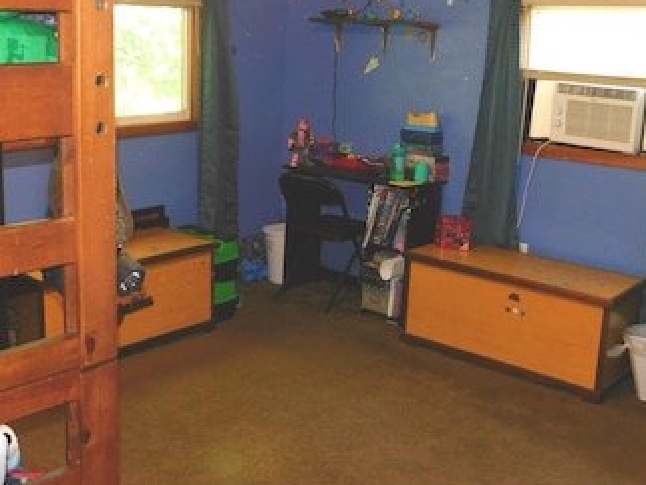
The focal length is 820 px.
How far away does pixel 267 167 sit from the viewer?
18.0 ft

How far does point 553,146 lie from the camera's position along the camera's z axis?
14.6ft

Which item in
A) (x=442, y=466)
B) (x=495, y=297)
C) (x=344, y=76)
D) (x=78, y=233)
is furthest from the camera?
(x=344, y=76)

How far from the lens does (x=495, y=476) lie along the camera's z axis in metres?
3.37

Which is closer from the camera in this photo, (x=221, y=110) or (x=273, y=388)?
(x=273, y=388)

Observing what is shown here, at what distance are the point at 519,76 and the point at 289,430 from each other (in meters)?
2.22

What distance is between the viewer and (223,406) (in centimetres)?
374

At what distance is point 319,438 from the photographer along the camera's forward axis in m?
3.54

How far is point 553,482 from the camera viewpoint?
3.36m

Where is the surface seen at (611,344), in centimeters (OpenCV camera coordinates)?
(133, 47, 401)

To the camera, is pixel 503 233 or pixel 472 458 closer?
pixel 472 458

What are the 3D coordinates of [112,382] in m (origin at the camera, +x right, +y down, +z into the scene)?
(-0.47, 0.31, 1.83)

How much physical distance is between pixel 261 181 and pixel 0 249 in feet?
12.9

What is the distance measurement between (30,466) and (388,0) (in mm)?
3290

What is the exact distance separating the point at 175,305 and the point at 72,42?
294 cm

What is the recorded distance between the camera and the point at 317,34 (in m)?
5.26

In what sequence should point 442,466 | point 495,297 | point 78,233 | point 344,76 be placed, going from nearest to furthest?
point 78,233
point 442,466
point 495,297
point 344,76

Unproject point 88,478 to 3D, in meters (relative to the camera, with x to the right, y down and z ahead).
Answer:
(-0.53, 0.53, 1.87)

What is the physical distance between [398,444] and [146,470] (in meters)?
1.05

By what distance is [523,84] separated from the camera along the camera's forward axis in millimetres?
4466

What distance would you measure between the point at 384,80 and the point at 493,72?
2.64 feet

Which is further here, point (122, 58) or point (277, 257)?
point (277, 257)

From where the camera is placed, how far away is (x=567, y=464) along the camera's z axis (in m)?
3.49
